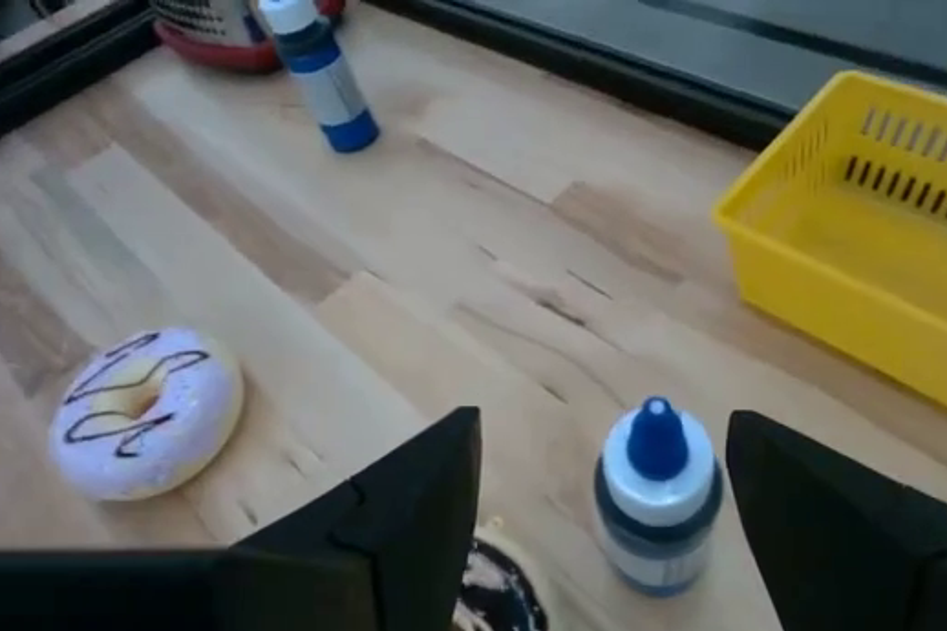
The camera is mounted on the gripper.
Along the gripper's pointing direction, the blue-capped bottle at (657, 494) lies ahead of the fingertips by 0.024 m.
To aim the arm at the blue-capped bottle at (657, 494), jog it 0.015 m right and 0.031 m down.
